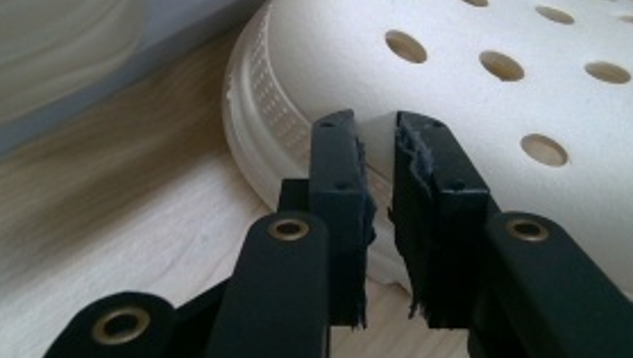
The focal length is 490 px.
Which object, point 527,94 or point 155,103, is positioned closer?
point 527,94

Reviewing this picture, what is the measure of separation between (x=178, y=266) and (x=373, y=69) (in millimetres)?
79

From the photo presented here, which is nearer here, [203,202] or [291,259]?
[291,259]

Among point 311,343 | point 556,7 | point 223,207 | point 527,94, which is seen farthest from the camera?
point 223,207

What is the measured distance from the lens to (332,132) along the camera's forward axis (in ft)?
0.31

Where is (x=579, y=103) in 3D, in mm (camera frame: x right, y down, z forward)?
(55, -16, 100)

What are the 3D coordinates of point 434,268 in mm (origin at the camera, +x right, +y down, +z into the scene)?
(19, 14, 80)

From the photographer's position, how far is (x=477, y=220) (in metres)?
0.08

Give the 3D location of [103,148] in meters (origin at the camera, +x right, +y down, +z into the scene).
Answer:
(-0.064, -0.009, 0.148)

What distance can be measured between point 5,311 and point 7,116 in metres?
0.05

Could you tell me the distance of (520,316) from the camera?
0.06 metres

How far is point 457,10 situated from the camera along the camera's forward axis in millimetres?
119

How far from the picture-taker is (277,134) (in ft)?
0.40

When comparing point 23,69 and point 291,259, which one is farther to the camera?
point 23,69

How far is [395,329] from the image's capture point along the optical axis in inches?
5.80

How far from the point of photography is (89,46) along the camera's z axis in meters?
0.12

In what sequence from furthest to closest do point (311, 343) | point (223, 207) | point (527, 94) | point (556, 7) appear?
point (223, 207)
point (556, 7)
point (527, 94)
point (311, 343)

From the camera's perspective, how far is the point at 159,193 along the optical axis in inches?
5.78

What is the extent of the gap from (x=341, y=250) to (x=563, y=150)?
0.164 feet

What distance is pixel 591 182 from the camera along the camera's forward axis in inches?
3.59

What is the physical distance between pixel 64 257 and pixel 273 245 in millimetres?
91

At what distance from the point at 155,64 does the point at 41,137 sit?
40 millimetres

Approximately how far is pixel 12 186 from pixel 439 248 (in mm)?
120
